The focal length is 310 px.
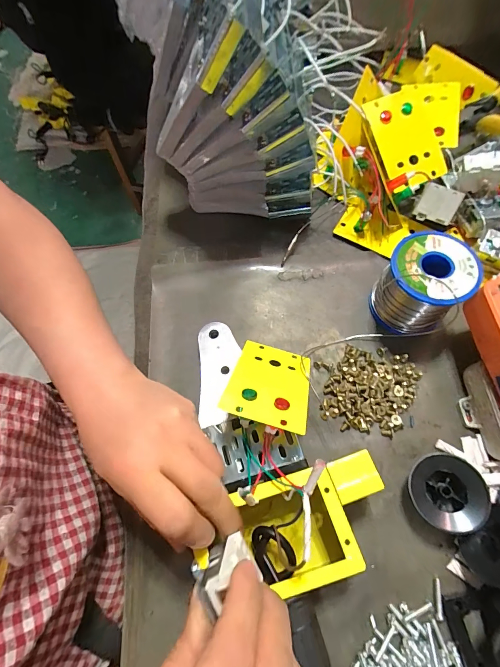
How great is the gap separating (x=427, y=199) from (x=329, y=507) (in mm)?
290

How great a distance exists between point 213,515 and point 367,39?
49.2 centimetres

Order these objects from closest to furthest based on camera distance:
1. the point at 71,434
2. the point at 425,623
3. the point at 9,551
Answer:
1. the point at 9,551
2. the point at 425,623
3. the point at 71,434

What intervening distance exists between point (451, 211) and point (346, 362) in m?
0.184

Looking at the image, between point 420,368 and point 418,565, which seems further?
point 420,368

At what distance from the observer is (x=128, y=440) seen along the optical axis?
180mm

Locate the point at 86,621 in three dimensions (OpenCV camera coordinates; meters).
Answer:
(-0.125, 0.221, 0.241)

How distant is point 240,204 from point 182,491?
0.276m

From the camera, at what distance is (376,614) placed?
8.33 inches

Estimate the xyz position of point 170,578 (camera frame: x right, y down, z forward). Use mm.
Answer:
(-58, 177, 228)

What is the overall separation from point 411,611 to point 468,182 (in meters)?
0.364

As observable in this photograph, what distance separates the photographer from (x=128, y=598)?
22.5cm

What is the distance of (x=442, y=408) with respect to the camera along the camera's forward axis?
0.262 metres

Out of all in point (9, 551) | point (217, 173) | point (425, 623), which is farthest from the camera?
point (217, 173)

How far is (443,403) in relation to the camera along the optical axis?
0.865 ft

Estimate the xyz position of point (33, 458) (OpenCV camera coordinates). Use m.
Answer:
(-0.136, 0.079, 0.198)

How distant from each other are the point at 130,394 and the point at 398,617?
233 mm

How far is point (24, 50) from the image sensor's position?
165.5 centimetres

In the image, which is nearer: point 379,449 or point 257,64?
point 257,64

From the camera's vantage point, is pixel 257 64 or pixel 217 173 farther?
pixel 217 173

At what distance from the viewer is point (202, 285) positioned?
31.3cm

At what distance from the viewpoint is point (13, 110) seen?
5.569ft

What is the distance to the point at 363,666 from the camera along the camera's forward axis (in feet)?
0.657
